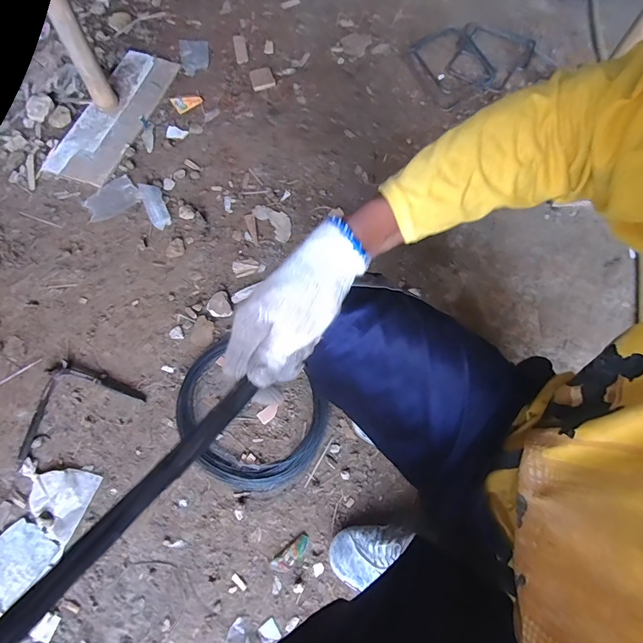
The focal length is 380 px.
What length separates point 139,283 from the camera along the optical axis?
945mm

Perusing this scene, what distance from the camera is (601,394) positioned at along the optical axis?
317 millimetres

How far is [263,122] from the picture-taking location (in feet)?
3.749

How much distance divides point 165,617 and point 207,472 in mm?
245

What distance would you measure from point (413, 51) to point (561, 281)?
34.42 inches

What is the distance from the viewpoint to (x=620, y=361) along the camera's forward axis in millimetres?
304

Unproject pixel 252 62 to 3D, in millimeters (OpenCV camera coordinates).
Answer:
(-231, -861, 1272)

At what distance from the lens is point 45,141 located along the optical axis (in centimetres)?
109.7

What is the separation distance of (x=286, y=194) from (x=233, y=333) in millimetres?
804

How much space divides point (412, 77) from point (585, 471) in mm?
1265

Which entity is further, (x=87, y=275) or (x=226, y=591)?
(x=87, y=275)

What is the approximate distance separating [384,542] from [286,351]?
484 mm

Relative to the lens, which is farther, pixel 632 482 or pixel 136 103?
pixel 136 103

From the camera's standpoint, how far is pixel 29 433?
798 millimetres

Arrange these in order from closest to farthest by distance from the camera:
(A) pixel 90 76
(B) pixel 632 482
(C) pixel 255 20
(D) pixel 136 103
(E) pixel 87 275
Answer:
(B) pixel 632 482 → (E) pixel 87 275 → (A) pixel 90 76 → (D) pixel 136 103 → (C) pixel 255 20

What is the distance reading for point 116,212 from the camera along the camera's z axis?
3.347ft

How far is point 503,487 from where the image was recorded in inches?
16.90

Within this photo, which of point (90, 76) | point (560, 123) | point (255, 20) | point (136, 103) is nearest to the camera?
point (560, 123)

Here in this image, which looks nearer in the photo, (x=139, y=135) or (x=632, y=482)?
(x=632, y=482)

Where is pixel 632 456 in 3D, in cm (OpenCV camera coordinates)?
(20.9, 9.1, 25.7)

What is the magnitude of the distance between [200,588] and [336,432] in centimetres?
36.9

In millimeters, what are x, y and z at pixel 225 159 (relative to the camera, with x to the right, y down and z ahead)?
(-277, -469, 1105)

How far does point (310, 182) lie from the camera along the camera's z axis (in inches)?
41.39
